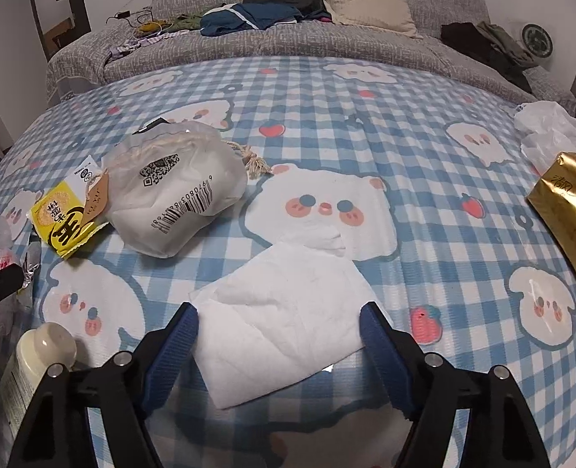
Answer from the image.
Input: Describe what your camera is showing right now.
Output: I'm looking down at a table covered with a blue and white checked cloth patterned with pale animal-like faces and red hearts. A white tissue lies spread out between my two dark gripper fingers, with plastic packaging and a yellow packet to the left and a shiny gold item at the right edge. Behind the table is a grey cushioned seat with some fabric items on it.
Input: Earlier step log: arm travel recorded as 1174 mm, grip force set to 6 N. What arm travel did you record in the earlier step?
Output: The arm travel I recorded was 1174 mm.
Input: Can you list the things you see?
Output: I see a white tissue, clear plastic packaging, a yellow and black packet, a bottle-like item with a pale cap, a shiny gold item, a checked tablecloth, and a grey seat with fabric items on it.
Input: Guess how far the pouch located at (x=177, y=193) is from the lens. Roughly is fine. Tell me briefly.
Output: I'd say 12 cm.
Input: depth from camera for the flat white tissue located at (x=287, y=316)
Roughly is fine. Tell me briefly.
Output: It's about 12 cm away.
